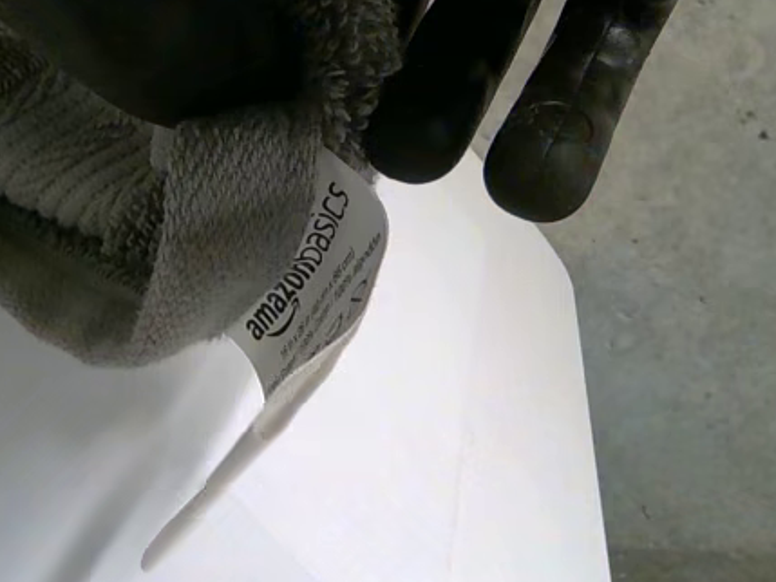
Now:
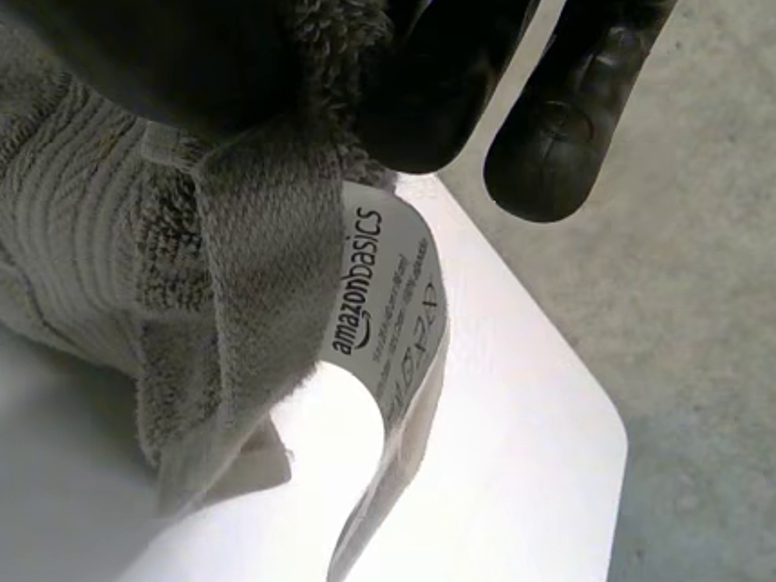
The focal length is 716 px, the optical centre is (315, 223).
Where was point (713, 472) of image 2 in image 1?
[651, 306]
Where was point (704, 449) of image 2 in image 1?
[643, 283]
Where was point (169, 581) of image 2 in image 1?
[151, 443]
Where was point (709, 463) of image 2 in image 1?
[648, 297]
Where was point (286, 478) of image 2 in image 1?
hidden
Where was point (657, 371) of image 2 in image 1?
[597, 206]
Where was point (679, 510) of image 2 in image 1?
[616, 350]
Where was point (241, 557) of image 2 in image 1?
[243, 405]
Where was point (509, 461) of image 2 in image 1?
[488, 296]
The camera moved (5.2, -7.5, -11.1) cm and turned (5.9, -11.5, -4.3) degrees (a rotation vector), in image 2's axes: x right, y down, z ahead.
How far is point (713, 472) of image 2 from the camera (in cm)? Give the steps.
In image 1: (651, 306)
Lens distortion: small
Without the rotation = (651, 306) rotated by (-5.9, 11.5, 4.3) degrees = (846, 433)
Parallax in x = 846 − 713 = 133 px
Pixels from centre = 846 − 315 = 531 px
Depth = (focal length × move right − pixels from centre × move ahead) / parallax = (716 × 5.2 − 531 × (-11.1)) / 133 = (3723.2 − (-5894.1)) / 133 = 9617.3 / 133 = 72.3 cm
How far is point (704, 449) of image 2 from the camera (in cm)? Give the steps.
In image 1: (643, 283)
Lens distortion: small
Without the rotation = (643, 283) rotated by (-5.9, 11.5, 4.3) degrees = (836, 405)
Parallax in x = 836 − 704 = 132 px
Pixels from centre = 836 − 315 = 521 px
Depth = (focal length × move right − pixels from centre × move ahead) / parallax = (716 × 5.2 − 521 × (-11.1)) / 132 = (3723.2 − (-5783.1)) / 132 = 9506.3 / 132 = 72.0 cm
